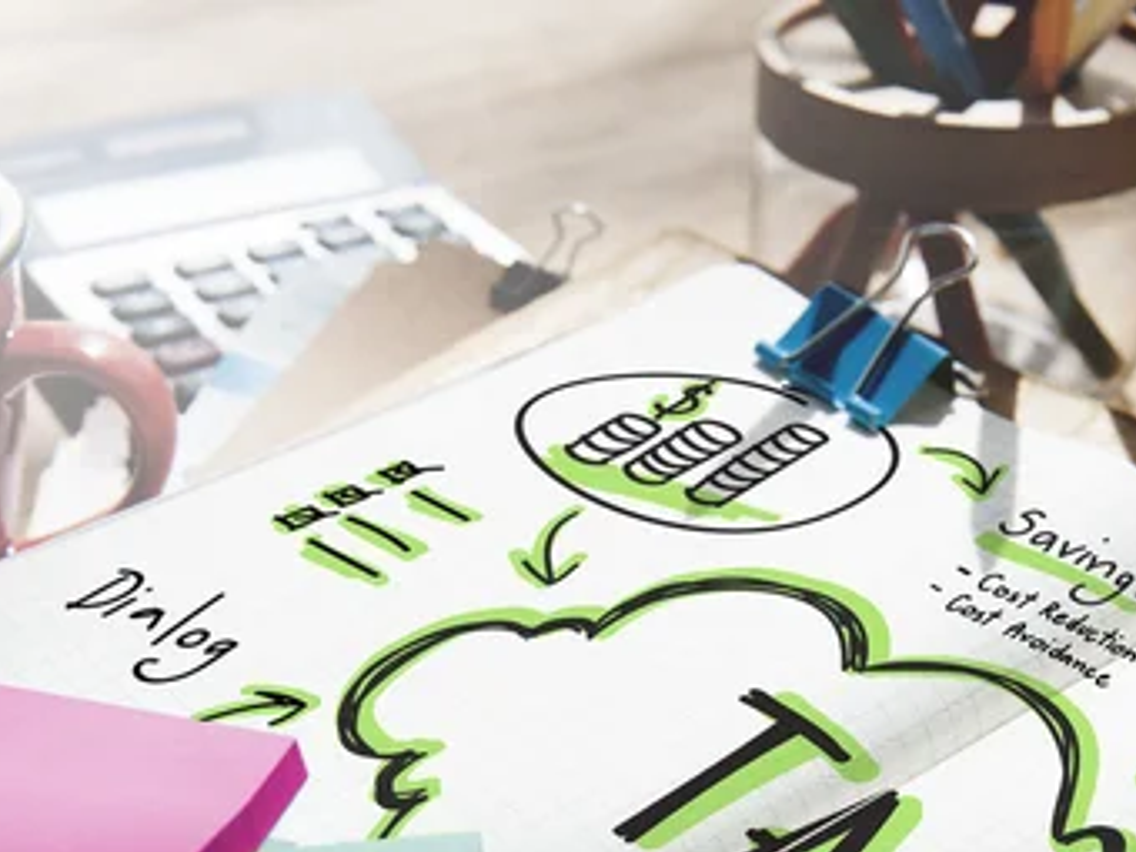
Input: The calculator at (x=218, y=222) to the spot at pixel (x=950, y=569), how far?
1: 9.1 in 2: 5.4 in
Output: 1
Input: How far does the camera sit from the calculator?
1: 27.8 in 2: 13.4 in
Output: 1
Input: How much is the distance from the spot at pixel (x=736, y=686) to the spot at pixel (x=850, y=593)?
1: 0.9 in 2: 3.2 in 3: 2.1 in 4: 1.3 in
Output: 4
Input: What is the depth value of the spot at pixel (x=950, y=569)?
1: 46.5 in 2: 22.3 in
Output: 2
